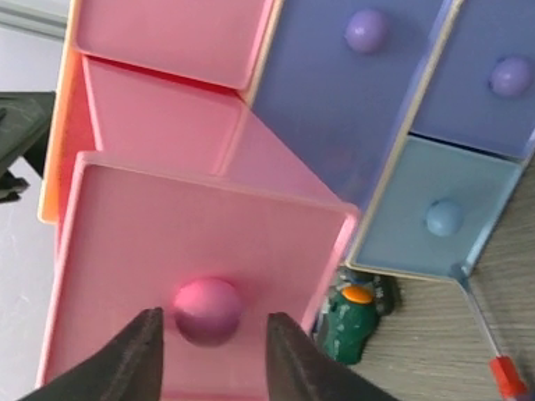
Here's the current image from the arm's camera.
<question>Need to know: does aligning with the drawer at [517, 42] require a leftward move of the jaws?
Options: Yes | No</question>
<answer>No</answer>
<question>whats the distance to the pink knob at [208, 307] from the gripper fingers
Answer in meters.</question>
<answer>0.005 meters</answer>
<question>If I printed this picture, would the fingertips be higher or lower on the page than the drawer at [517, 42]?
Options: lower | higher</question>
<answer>lower</answer>
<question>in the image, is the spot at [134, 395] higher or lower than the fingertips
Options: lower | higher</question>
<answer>lower</answer>
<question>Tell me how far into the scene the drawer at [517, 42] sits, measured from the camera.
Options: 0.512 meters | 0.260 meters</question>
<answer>0.260 meters</answer>
